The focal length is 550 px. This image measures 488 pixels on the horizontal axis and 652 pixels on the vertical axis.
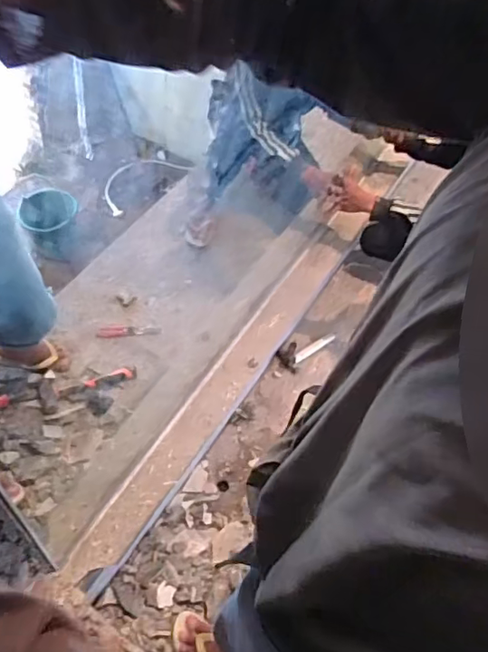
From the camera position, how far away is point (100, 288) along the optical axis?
1770mm

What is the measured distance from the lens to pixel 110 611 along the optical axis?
117.1 cm

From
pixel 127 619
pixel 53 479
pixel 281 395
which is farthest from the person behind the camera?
pixel 281 395

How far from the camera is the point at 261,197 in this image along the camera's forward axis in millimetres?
2020

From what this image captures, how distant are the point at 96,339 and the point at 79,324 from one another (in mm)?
74

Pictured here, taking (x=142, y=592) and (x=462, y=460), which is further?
(x=142, y=592)

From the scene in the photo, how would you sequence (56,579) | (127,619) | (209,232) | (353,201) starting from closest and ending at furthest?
(56,579), (127,619), (353,201), (209,232)

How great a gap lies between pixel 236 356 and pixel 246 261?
2.274 ft

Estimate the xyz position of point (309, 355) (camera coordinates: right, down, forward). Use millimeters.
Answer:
(197, 105, 1742)

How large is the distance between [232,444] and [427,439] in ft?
4.339

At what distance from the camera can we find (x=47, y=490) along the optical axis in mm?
1322

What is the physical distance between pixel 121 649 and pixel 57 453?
54.5cm

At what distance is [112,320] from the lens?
1.720 metres

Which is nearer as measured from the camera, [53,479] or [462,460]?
[462,460]

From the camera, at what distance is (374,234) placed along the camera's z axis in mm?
1676

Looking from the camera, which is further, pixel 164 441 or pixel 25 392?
pixel 25 392

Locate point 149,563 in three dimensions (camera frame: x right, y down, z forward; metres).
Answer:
(-0.229, 0.579, 1.275)

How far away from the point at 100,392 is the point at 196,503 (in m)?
0.431

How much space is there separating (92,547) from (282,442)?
2.096 feet

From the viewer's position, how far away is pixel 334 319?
1.815 meters

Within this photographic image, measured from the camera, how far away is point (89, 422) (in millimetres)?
1501

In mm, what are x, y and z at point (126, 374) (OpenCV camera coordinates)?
(-356, 156, 1618)

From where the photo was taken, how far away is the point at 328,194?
1479 mm
